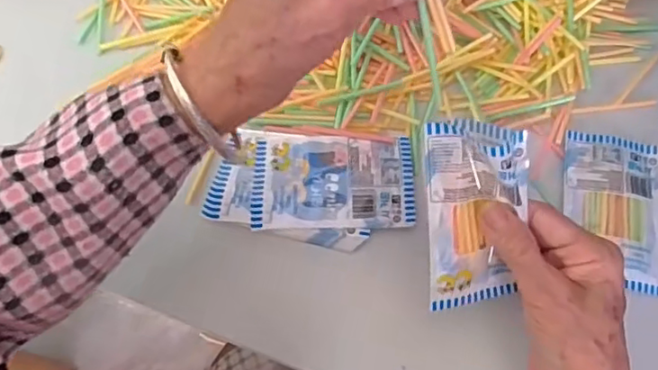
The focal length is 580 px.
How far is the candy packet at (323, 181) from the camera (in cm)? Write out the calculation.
Opposite edges: (252, 181), (414, 181)
Actual size ~ 10.9 cm
Size in the image = 414 - 252 = 162 px
Depth = focal length * actual size / size in the image = 580 * 10.9 / 162 = 39.0 cm
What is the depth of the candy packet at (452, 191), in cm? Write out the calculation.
Opposite edges: (467, 119), (475, 302)
Actual size ~ 9.8 cm
Size in the image = sqrt((475 - 467)**2 + (302 - 119)**2) = 183 px
Depth = focal length * actual size / size in the image = 580 * 9.8 / 183 = 31.1 cm
